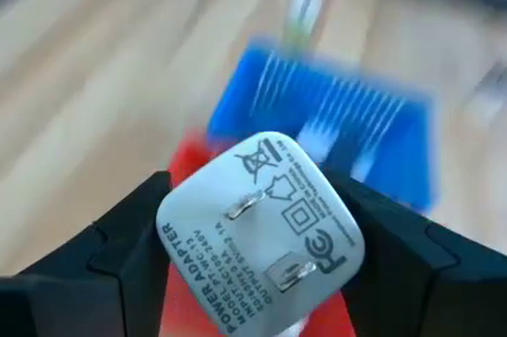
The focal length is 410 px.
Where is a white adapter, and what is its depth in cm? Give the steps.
Pixel: (259, 228)
Edge pixels: (208, 165), (312, 308)
Apparent size = sqrt((312 - 208)^2 + (308 - 165)^2) = 177 px
Real size: about 3.3 cm
Depth = focal length * real size / apparent size = 410 * 3.3 / 177 = 7.6 cm
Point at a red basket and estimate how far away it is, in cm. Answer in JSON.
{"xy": [328, 336], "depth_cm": 24.0}
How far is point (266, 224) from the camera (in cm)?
7.8
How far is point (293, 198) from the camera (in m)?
0.079
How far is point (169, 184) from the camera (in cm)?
9.7
